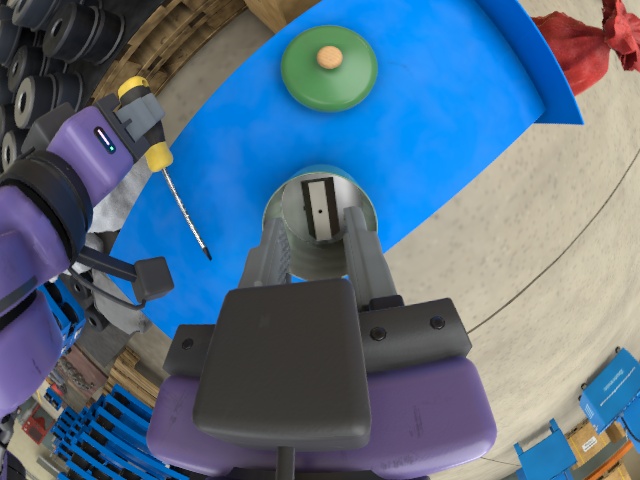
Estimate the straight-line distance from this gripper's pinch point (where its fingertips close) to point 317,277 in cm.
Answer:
5.7

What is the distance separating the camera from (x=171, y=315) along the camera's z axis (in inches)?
12.63

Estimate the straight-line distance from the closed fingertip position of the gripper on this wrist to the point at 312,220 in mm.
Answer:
79

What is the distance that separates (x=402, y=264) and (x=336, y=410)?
0.700 meters

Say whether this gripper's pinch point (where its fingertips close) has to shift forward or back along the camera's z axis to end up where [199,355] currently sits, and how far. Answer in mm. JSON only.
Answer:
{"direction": "back", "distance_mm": 92}

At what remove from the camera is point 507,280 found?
2.317ft

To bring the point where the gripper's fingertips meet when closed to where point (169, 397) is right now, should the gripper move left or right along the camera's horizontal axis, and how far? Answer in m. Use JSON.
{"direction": "left", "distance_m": 0.041}

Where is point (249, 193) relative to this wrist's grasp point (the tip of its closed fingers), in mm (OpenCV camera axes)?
(-72, -43, 95)

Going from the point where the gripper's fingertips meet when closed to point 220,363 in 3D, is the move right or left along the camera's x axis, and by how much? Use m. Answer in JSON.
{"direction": "left", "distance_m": 0.016}

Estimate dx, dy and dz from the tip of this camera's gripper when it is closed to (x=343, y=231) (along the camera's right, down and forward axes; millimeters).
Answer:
(27, -3, 104)

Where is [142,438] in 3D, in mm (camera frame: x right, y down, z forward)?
(-928, 1037, 774)

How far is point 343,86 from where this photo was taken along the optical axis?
0.192 meters

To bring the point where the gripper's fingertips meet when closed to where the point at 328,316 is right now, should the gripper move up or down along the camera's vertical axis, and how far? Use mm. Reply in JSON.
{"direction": "down", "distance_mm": 21}

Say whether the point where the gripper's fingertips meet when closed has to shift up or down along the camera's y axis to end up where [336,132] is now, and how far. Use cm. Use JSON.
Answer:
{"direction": "up", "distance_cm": 9.9}

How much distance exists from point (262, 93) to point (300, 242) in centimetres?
15.9

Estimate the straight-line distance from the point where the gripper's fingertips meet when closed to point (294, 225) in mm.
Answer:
106

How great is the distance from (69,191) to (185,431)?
0.122 metres

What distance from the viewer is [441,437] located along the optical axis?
3.8 cm

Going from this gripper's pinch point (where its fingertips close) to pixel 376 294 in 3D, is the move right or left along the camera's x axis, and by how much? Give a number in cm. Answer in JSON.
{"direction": "right", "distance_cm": 2.3}

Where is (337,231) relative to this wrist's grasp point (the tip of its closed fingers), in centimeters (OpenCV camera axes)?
(2.0, -0.3, 9.2)
